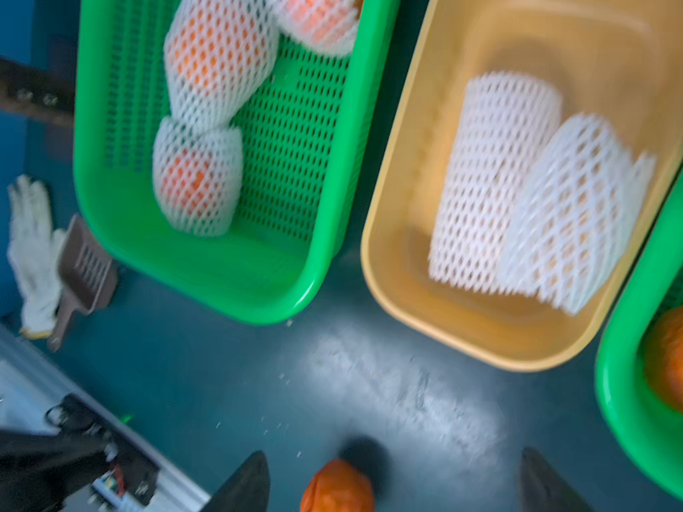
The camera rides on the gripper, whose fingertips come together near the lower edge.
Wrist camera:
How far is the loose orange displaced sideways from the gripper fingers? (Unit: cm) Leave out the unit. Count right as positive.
-4.5
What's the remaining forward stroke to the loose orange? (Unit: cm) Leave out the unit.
12.0
